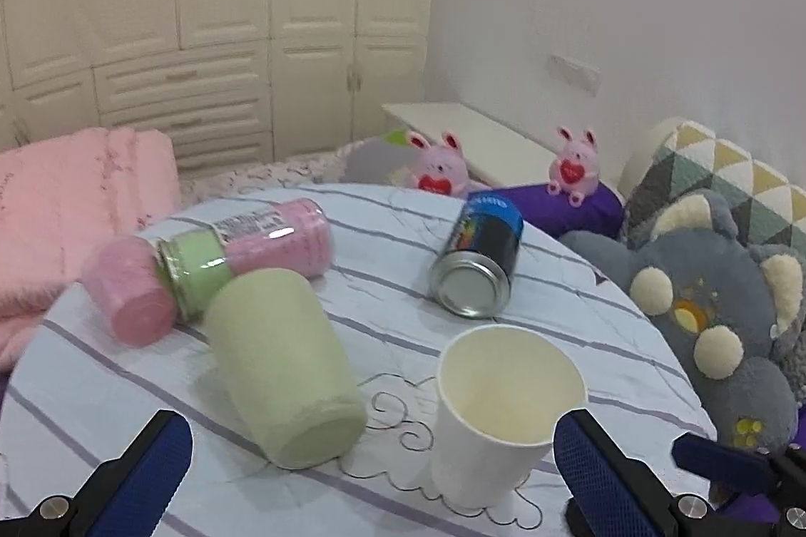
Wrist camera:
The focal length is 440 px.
Input: Suppose we store range-from-camera for the grey plush @ column 722, row 286 and the blue can @ column 472, row 273. Which gets the maximum of the two ranges, the blue can @ column 472, row 273 or the grey plush @ column 722, row 286?
Output: the grey plush
Input: If the grey plush @ column 722, row 286 were nudged slightly rightward in the image, would it get farther sideways from the blue can @ column 472, row 273?
Output: yes
Input: To check whether a tray fits between them, you run a ruler from the white paper cup @ column 508, row 383 toward the grey plush @ column 722, row 286. Which way in the picture does it point, left or right?
Output: right
Input: To focus on the blue can @ column 472, row 273 instead of the white paper cup @ column 508, row 383, should a photographer set the lens nearer or farther?
Output: farther
Input: Suppose one were moved onto the camera's line of sight to the other, both keeping their distances. Which of the white paper cup @ column 508, row 383 or the grey plush @ column 722, row 286 would do the blocking?
Output: the white paper cup
